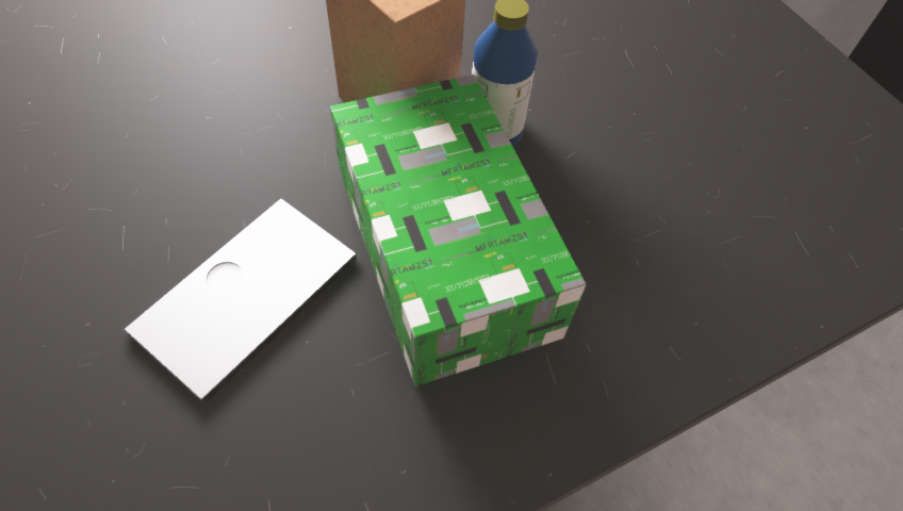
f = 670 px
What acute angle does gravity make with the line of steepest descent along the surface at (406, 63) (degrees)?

0°.

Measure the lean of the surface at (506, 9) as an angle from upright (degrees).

90°.

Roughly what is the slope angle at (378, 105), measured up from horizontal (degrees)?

0°.

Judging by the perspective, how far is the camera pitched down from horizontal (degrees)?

58°.

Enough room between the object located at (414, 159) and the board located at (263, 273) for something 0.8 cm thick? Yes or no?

Yes.

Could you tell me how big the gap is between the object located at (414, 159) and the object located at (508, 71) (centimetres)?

0.6 cm.

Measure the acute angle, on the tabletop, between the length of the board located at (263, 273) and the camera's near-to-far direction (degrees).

35°.

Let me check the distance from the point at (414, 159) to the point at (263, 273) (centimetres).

17.2 cm.

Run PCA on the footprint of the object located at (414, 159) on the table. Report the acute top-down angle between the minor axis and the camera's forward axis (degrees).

70°.

